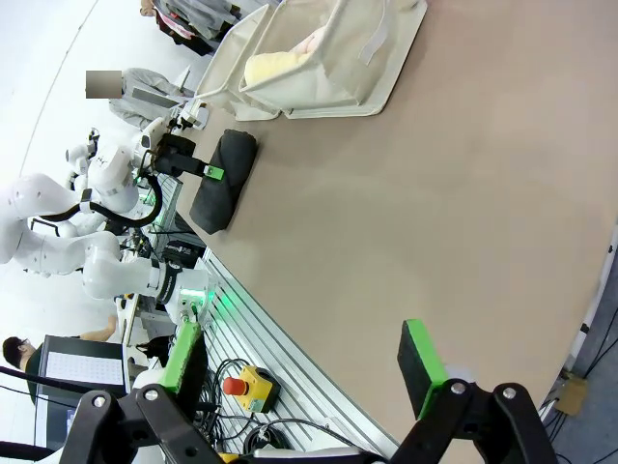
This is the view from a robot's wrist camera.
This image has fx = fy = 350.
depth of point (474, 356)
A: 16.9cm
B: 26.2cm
B
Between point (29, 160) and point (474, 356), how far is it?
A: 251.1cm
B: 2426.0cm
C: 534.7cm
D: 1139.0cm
C
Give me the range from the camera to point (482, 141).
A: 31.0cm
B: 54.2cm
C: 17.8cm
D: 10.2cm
A
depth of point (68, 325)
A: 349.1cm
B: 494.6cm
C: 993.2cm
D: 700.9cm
A
